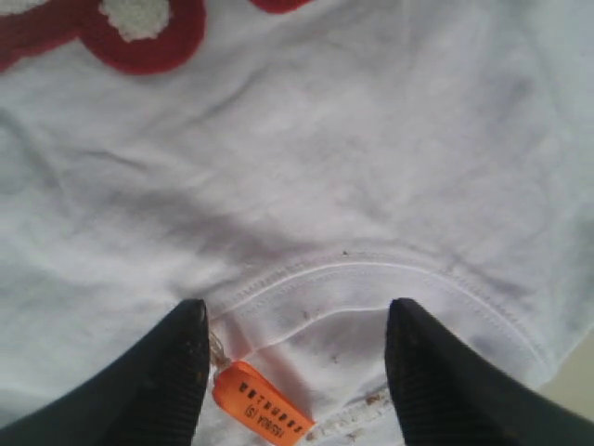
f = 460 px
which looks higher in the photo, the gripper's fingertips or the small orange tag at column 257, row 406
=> the gripper's fingertips
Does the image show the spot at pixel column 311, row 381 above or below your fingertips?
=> below
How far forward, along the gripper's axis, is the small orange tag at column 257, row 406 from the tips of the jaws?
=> ~11 mm
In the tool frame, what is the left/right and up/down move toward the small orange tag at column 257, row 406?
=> left: 13 mm, then down: 35 mm
